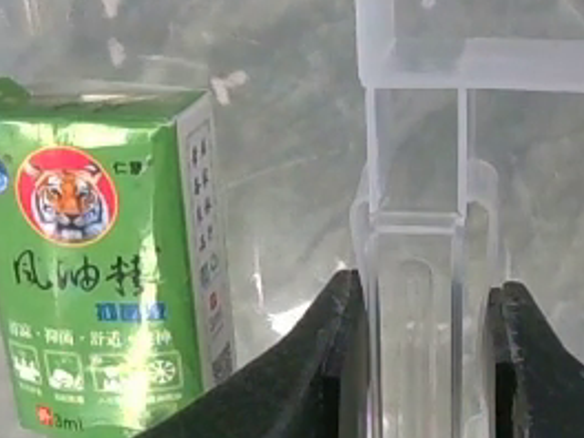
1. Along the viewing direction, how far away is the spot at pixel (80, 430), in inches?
6.0
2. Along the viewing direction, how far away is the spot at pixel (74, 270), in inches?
5.7
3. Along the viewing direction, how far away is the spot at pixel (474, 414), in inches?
6.2
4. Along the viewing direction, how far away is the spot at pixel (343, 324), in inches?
4.7
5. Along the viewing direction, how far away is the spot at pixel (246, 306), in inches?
11.4
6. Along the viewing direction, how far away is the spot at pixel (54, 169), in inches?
5.7
